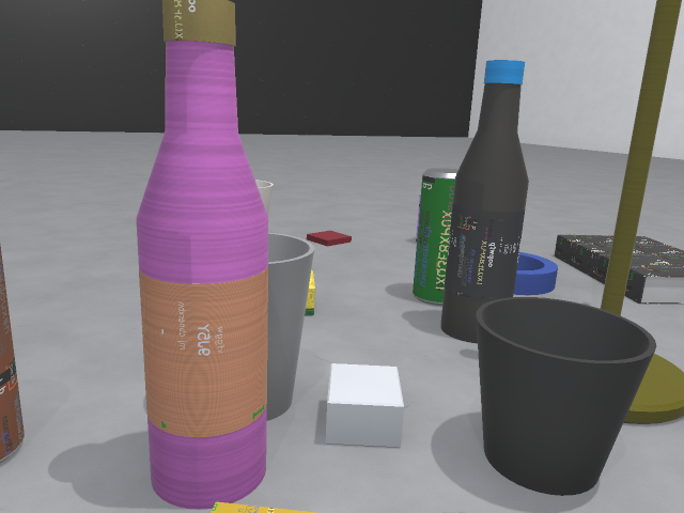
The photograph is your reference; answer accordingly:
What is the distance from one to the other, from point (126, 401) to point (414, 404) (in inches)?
7.44

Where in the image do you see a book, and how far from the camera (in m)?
(647, 270), 0.598 m

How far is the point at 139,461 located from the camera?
29.6 cm

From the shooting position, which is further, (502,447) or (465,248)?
(465,248)

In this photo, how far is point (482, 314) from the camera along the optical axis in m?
0.31

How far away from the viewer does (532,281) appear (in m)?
0.59

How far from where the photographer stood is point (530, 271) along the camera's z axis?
601 millimetres

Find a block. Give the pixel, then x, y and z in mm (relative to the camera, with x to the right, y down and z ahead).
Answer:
(364, 406), at (13, 86, 311)

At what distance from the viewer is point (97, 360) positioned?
406 mm

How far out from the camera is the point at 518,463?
28.6 centimetres

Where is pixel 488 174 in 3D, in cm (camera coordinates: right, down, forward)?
(11.7, -6.5, 43.2)

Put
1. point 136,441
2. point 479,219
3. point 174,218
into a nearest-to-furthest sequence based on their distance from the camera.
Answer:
point 174,218 → point 136,441 → point 479,219

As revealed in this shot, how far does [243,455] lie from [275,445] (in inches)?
2.05

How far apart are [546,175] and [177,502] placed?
174.7 centimetres

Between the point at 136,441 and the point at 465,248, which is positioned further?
the point at 465,248

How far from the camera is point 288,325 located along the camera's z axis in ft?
1.06

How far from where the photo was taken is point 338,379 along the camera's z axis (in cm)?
33.5

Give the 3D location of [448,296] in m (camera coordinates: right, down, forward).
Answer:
(0.093, 0.035, 0.477)

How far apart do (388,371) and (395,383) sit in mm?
15

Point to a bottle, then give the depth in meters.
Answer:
(203, 275), 0.232 meters
